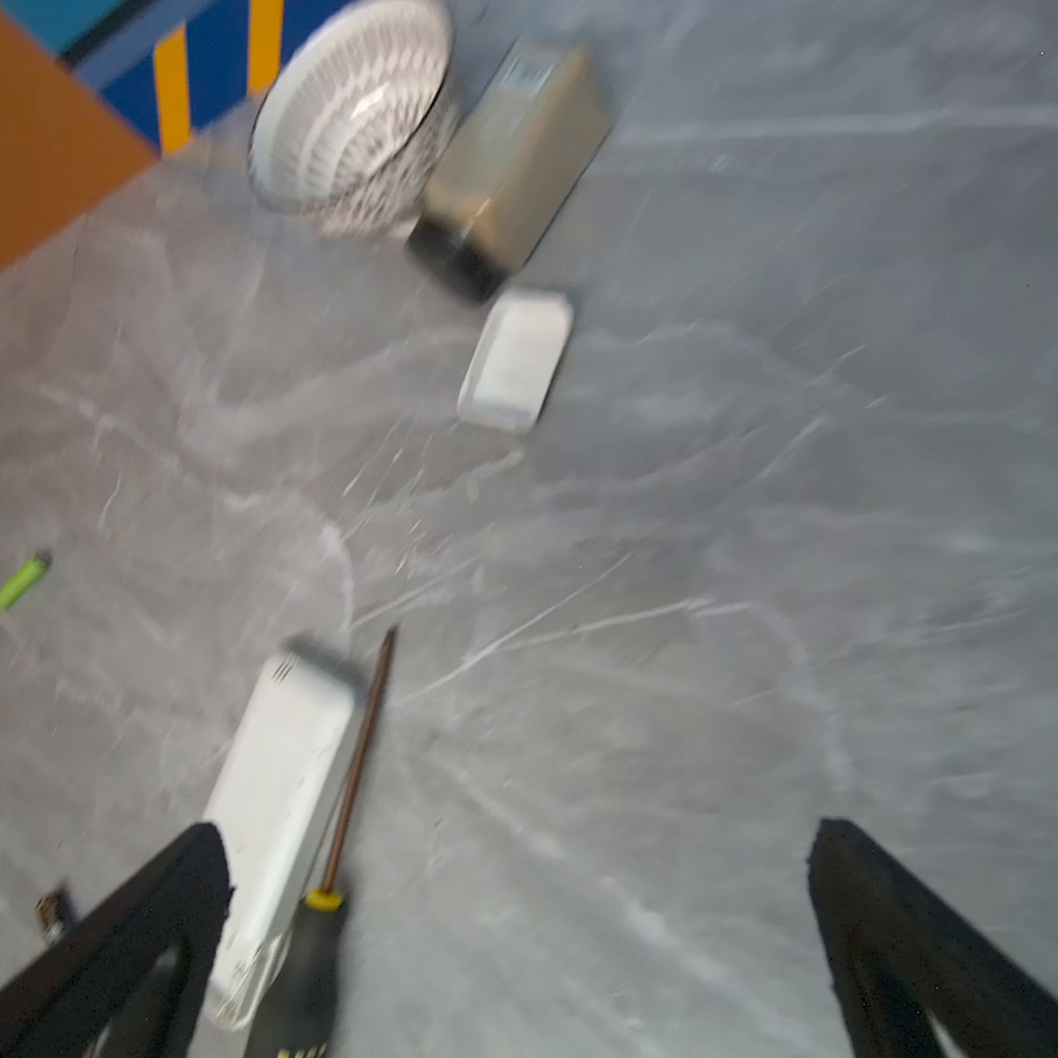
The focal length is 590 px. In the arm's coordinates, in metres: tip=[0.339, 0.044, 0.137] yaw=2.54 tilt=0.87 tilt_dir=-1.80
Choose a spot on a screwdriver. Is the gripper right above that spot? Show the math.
Screwdriver: pixel (299, 1004)
Where the gripper would land: (656, 781)
Offset right in the image ≈ -0.128 m
Offset up in the image ≈ -0.070 m
Image right, in the arm's axes = (cos(yaw), sin(yaw)) = (cos(2.54), sin(2.54)) = (-0.824, 0.566)
Image up, in the arm's axes = (-sin(yaw), cos(yaw)) = (-0.566, -0.824)
Move = offset right · image right + offset up · image up = -0.128 · (-0.824, 0.566) + (-0.070) · (-0.566, -0.824) = (0.145, -0.015) m
New position = tip + move = (0.339, 0.044) + (0.145, -0.015) = (0.484, 0.029) m
Distance to move = √(0.145² + (-0.015)²) = 0.146 m
Lined up (within 0.02 m)? 0.146 ≥ 0.02, so no
